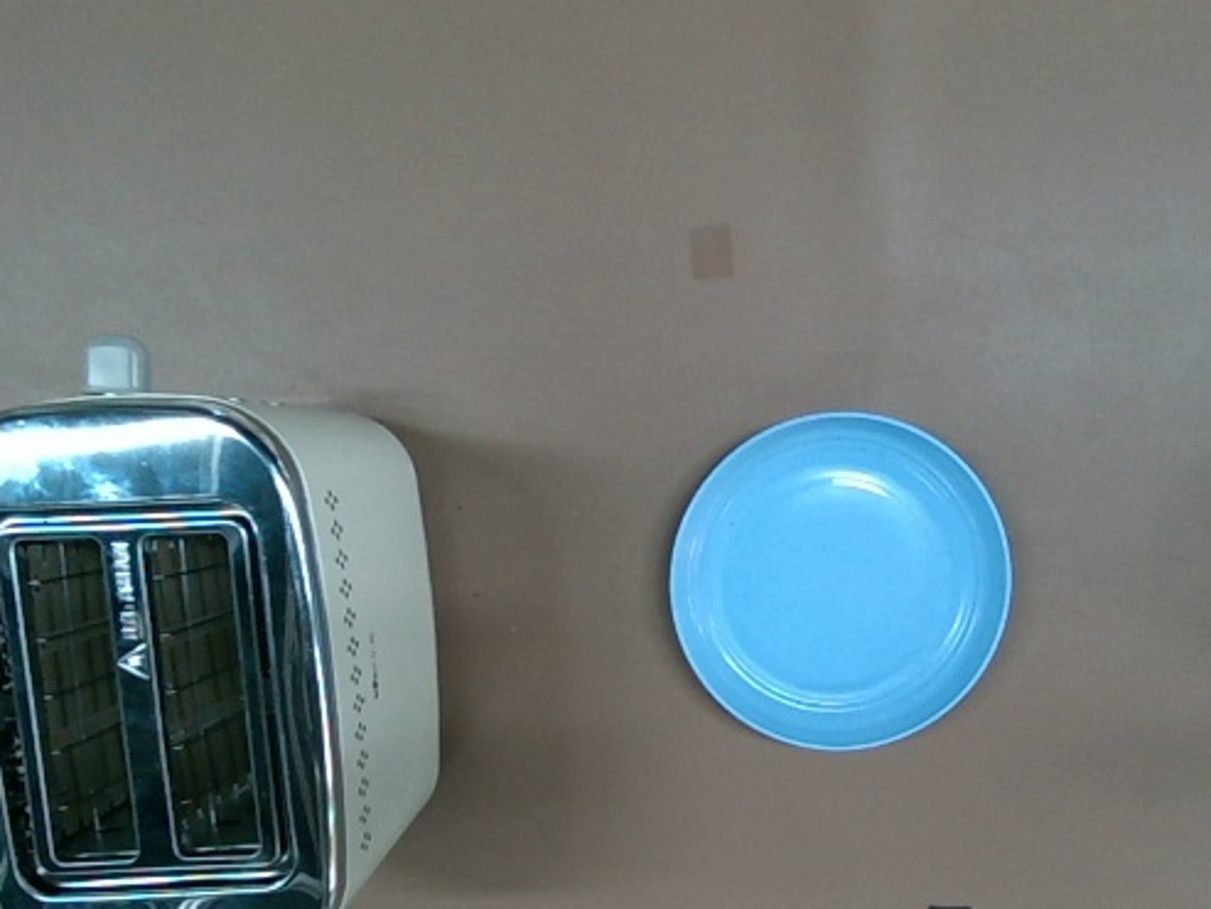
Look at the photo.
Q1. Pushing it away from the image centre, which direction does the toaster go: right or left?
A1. left

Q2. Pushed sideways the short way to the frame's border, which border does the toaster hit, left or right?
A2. left

